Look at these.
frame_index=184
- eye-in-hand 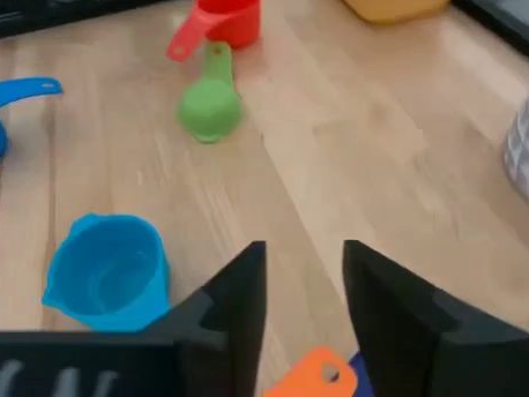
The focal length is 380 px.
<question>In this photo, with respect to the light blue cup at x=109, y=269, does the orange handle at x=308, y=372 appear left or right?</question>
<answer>right</answer>
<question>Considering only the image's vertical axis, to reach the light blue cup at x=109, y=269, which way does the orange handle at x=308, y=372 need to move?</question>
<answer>up</answer>
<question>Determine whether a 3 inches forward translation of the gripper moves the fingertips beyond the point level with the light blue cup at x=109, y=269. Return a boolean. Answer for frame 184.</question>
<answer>false</answer>
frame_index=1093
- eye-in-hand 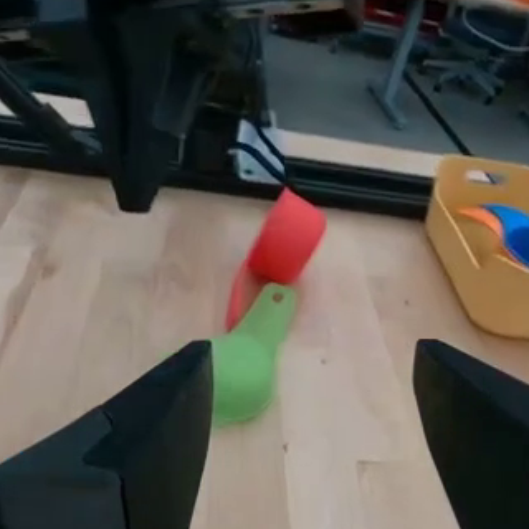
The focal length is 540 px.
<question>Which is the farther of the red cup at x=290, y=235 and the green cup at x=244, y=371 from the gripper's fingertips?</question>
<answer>the red cup</answer>
